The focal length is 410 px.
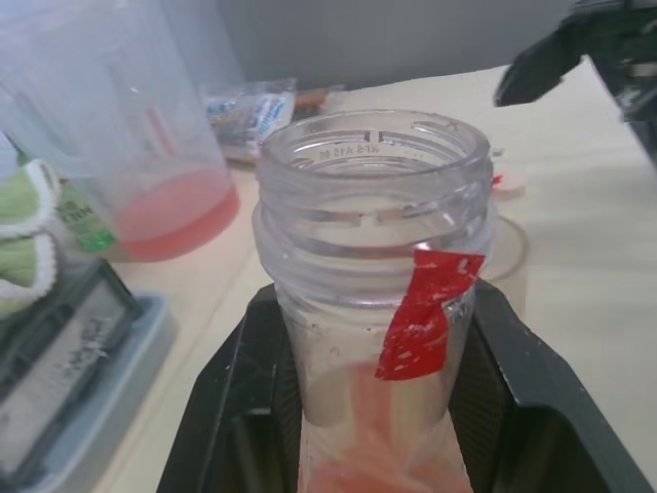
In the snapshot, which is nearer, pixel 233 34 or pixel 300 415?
pixel 300 415

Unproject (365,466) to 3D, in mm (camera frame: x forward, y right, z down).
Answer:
(74, 7, 40)

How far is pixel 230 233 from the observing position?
47.6 cm

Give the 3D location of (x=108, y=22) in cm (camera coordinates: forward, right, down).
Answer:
(34.3, -18.6, -19.1)

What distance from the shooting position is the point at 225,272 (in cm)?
42.1

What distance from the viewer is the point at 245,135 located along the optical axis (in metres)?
0.572

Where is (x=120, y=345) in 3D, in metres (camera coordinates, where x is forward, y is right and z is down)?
(0.321, -0.164, 0.079)

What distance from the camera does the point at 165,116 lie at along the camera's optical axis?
404 millimetres

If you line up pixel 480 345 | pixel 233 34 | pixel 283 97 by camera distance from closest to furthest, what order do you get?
pixel 480 345 < pixel 283 97 < pixel 233 34

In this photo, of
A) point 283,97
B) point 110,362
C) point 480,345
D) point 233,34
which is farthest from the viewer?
point 233,34

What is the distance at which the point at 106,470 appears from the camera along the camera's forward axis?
27.4cm

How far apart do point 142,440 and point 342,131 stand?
0.299m

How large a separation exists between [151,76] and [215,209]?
150 millimetres

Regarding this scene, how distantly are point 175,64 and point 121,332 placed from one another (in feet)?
0.882

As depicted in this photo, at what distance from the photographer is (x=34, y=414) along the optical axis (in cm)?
25.7

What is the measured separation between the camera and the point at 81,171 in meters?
0.379

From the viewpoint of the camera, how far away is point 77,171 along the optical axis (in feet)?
1.238

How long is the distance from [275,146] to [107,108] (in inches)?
14.28

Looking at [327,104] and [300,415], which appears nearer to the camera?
[300,415]

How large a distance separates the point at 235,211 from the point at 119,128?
16.1 cm

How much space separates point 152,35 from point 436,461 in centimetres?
43.0

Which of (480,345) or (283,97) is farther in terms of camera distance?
(283,97)

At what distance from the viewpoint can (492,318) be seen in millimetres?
65
